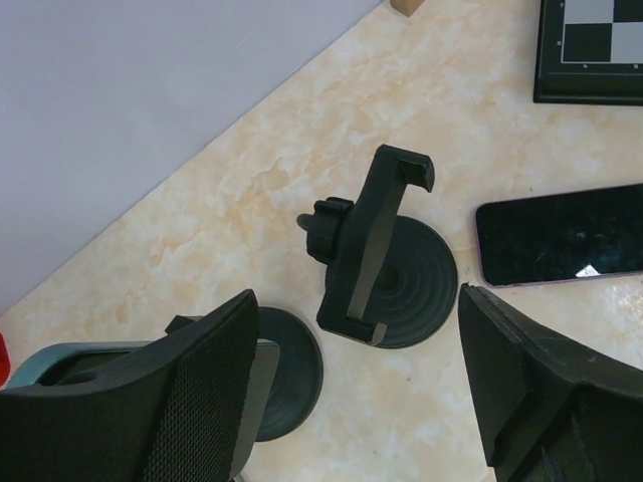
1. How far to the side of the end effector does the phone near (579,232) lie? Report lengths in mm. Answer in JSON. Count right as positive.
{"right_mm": 170}
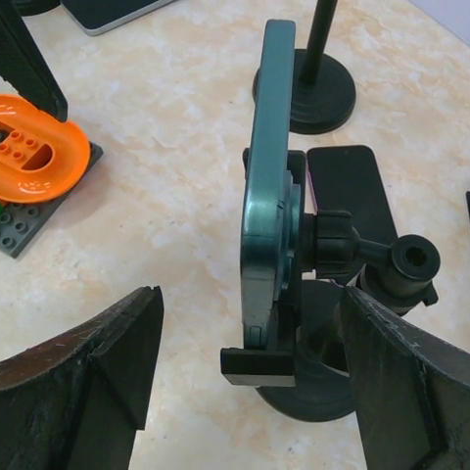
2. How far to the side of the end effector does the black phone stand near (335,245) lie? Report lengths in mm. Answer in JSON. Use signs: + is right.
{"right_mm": 35}
